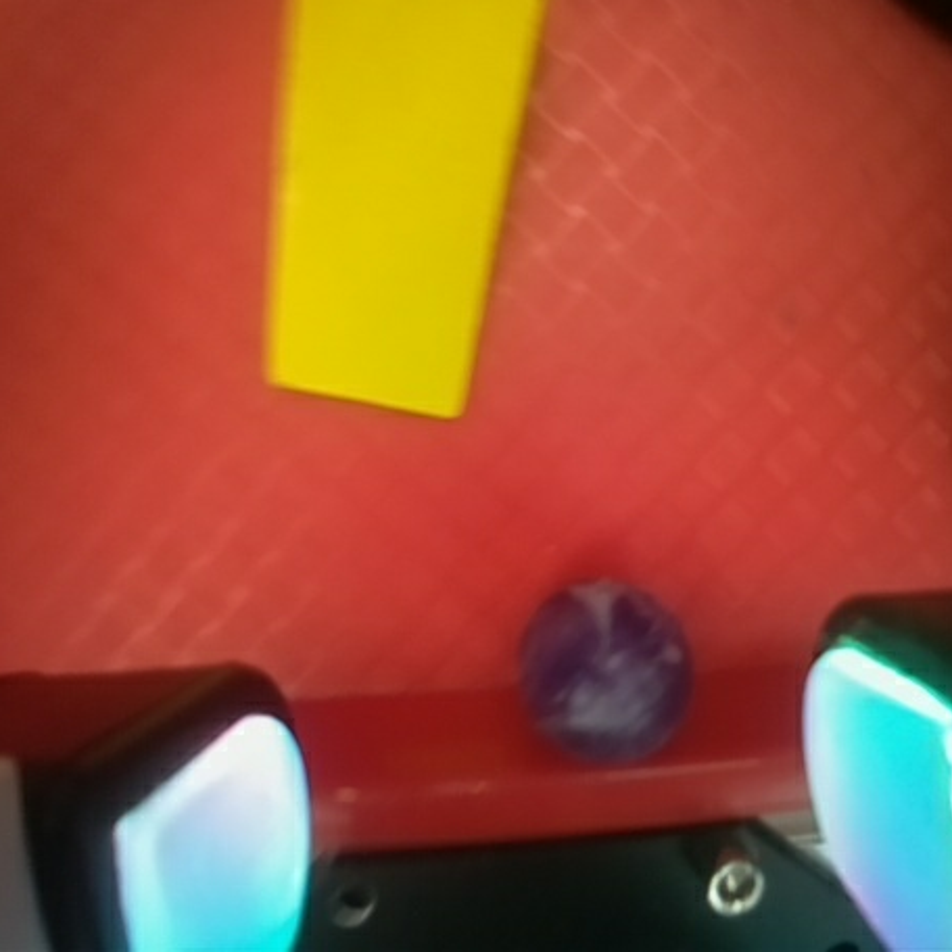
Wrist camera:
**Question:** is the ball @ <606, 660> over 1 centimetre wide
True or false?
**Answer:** True.

